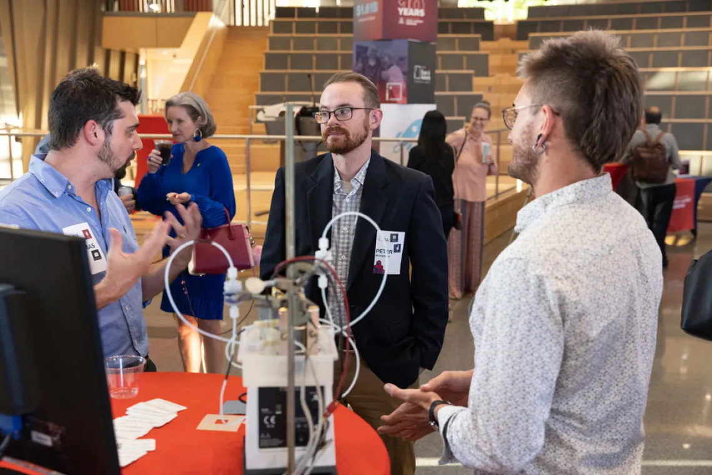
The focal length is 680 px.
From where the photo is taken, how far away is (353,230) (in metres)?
2.10

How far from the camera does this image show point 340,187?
2.17 m

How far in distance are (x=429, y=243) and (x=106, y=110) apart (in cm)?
102

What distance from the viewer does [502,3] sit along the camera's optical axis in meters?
15.9

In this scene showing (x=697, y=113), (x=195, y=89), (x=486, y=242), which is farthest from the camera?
(x=195, y=89)

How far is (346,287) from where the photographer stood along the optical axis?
6.70 feet

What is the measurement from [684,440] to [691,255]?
169 inches

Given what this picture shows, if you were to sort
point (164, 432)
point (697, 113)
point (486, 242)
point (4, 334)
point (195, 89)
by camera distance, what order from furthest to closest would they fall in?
point (195, 89) → point (697, 113) → point (486, 242) → point (164, 432) → point (4, 334)

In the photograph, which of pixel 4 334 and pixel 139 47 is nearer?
pixel 4 334

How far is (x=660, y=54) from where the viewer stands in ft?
35.6

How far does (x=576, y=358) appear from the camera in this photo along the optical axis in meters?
1.08

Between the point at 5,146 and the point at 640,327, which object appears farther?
the point at 5,146

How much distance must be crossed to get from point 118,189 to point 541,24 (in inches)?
441

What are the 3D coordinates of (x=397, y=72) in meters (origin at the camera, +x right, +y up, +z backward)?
(0.37, 1.47, -6.09)

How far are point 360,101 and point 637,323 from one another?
1258 mm

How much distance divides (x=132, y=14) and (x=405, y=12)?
912 centimetres

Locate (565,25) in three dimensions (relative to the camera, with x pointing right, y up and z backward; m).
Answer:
(3.84, 3.87, -12.50)

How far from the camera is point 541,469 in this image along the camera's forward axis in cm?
114

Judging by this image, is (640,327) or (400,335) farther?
(400,335)

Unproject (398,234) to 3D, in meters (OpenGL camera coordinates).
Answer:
(0.13, 0.01, -2.05)

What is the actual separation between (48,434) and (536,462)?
781mm

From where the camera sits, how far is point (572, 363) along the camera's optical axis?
1085 mm

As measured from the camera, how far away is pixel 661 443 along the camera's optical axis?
9.98 ft
